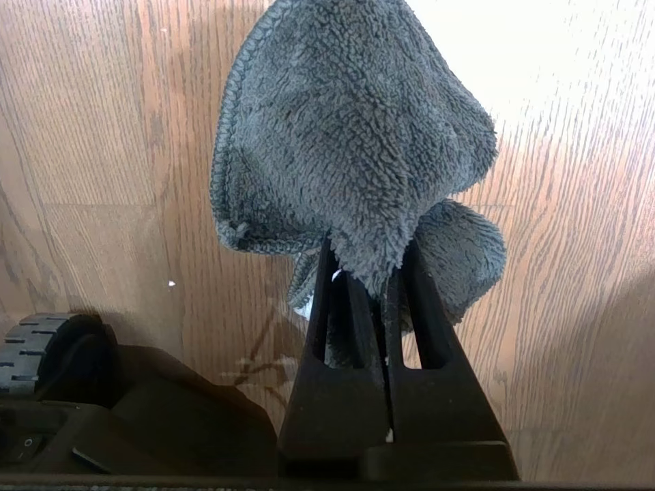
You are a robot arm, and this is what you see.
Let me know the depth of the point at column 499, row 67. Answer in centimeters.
About 40.1 cm from the camera.

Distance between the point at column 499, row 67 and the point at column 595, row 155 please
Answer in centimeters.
About 13.2 cm apart.

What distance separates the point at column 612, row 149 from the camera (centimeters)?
42.5 cm or so.

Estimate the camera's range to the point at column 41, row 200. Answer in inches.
The depth is 18.9 in.

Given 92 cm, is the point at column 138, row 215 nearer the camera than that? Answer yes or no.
Yes.

